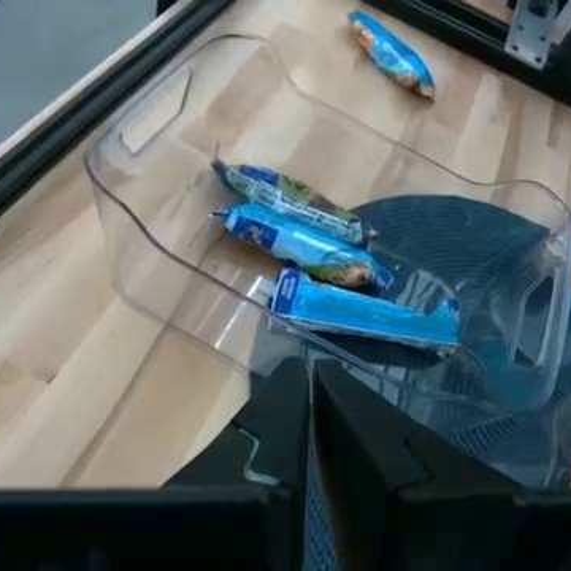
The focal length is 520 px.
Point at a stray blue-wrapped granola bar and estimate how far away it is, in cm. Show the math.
Location: (324, 308)
Opposite edges: (275, 294), (457, 329)
Apparent size = sqrt((457 - 275)^2 + (329 - 294)^2) = 185 px
Actual size: about 12.4 cm
Distance from the camera = focal length * actual size / apparent size = 520 * 12.4 / 185 = 34.9 cm
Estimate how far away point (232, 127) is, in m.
0.43
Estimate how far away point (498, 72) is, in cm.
58.9
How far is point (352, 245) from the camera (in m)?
0.37
